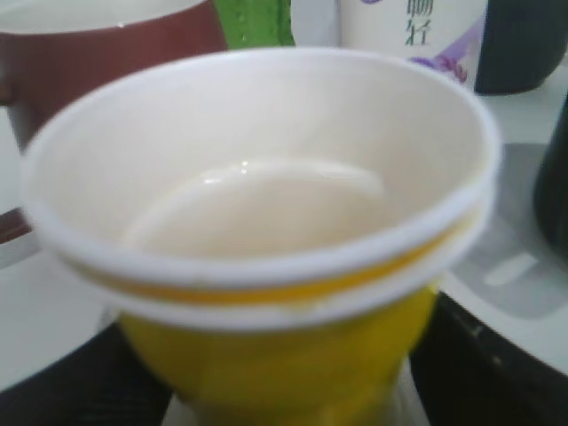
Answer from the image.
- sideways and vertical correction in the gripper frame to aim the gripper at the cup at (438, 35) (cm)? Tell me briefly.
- Move 5.3 cm right and 7.4 cm up.
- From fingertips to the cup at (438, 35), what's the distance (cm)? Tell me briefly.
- The cup at (438, 35) sits 11.7 cm from the gripper's fingertips.
